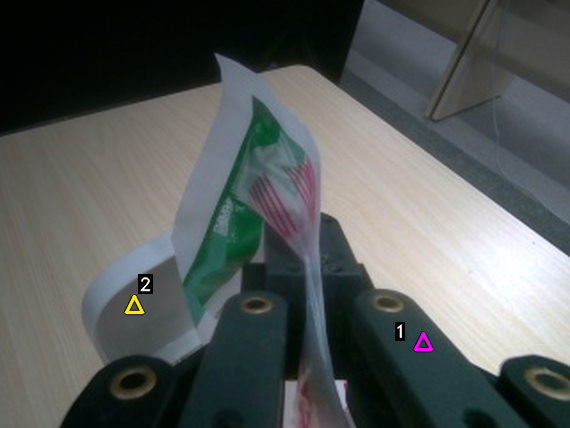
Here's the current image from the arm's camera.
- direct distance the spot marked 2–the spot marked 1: 11 cm
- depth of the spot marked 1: 6 cm
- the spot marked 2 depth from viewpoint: 14 cm
